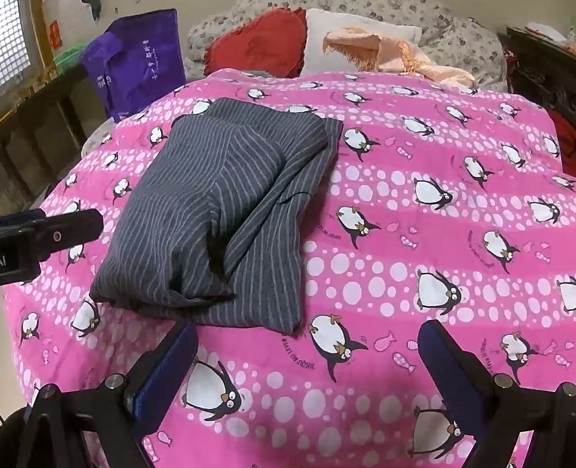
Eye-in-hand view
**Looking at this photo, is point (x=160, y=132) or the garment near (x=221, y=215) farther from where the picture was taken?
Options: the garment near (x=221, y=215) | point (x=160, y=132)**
point (x=160, y=132)

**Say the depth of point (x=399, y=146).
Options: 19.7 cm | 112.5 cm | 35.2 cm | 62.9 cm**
35.2 cm

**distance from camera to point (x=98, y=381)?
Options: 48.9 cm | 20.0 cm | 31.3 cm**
20.0 cm

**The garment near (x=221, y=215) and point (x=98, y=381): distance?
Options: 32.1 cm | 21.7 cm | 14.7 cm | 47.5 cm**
21.7 cm

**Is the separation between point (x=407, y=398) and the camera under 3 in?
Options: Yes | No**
No

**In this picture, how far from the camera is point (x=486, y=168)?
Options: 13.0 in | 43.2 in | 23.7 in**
13.0 in

